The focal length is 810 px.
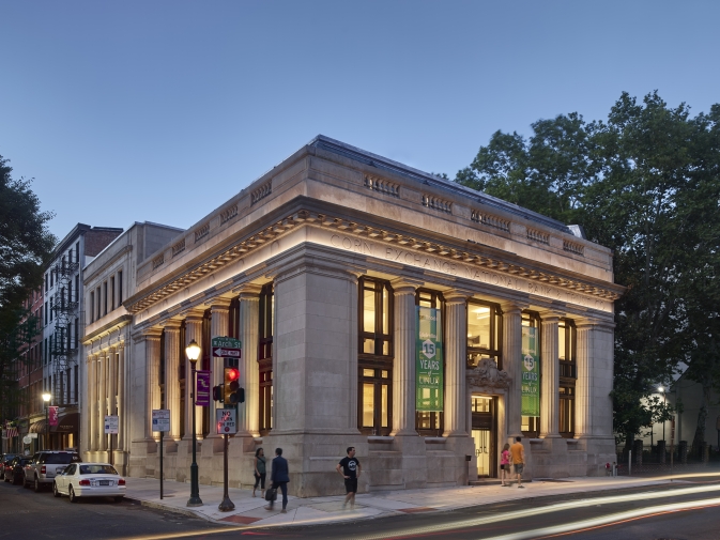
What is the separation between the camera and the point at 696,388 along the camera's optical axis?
5385 cm

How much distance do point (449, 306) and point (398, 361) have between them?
11.5 feet

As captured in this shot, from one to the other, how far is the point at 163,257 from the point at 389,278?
1551 centimetres

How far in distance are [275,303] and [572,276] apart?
48.4ft

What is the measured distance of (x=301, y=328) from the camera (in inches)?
1058

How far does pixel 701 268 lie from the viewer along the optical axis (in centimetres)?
4051

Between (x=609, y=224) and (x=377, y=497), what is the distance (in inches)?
919

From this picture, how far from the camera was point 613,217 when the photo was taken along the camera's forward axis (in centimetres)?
4224

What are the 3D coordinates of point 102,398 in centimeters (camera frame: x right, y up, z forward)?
(-1623, -808, 5112)

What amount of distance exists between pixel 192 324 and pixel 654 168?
24629 millimetres

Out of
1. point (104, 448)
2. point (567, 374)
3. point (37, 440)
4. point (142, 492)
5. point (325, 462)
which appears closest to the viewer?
point (325, 462)

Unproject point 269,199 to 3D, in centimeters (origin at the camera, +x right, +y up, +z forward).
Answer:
(-333, 259, 2978)

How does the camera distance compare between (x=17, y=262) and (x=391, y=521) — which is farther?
(x=17, y=262)

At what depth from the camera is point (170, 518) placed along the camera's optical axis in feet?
74.1

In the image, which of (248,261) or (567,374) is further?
(567,374)

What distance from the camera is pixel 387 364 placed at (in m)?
30.0

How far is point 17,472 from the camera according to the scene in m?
40.0

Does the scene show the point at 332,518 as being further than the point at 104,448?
No

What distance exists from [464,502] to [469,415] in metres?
7.22

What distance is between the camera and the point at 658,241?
4237 centimetres

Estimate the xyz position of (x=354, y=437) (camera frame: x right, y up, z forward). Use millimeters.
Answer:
(-182, -5668, 27468)

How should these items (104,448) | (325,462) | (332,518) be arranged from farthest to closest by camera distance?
1. (104,448)
2. (325,462)
3. (332,518)

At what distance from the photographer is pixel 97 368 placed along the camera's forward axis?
5324 centimetres
